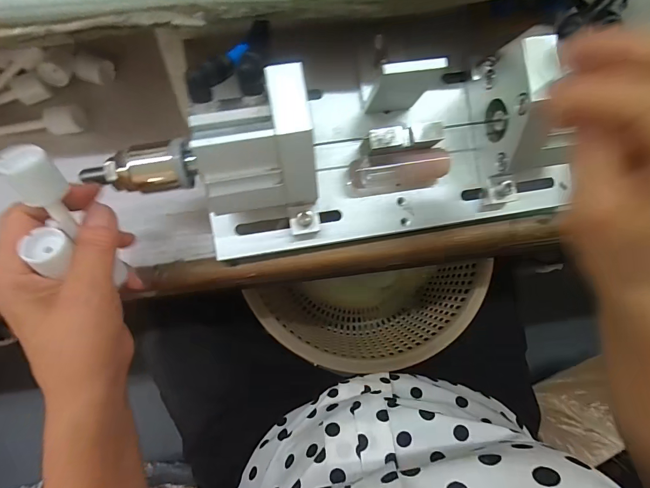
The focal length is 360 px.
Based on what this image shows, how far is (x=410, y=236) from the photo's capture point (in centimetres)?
27.4

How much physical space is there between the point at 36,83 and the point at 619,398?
0.48 m

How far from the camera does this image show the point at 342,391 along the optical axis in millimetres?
334

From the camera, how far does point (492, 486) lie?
17.1 centimetres

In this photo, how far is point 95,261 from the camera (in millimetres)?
182

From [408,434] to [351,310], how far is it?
0.29 meters

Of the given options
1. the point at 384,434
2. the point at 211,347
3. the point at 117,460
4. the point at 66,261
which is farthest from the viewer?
the point at 211,347

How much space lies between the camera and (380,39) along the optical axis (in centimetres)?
26.3

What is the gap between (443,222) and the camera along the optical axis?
272 mm

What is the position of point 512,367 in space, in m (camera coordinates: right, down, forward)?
(0.248, 0.163, 0.472)

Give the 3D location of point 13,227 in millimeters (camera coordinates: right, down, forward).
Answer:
(-153, -8, 175)

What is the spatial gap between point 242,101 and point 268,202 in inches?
2.36

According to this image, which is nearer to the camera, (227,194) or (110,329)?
(110,329)

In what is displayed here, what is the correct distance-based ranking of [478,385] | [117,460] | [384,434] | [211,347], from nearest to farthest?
[117,460], [384,434], [211,347], [478,385]

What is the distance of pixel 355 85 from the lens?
268 millimetres

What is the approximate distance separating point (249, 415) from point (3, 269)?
0.29 metres

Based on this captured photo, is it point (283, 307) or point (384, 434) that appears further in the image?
point (283, 307)

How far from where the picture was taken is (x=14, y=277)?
0.17 metres

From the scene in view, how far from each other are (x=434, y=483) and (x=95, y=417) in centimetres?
17.6

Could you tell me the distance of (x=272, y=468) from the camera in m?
0.29

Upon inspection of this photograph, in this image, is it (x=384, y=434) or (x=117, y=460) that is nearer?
(x=117, y=460)

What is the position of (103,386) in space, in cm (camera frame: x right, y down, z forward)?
(-11.4, 7.4, 18.5)

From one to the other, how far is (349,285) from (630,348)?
37.6cm
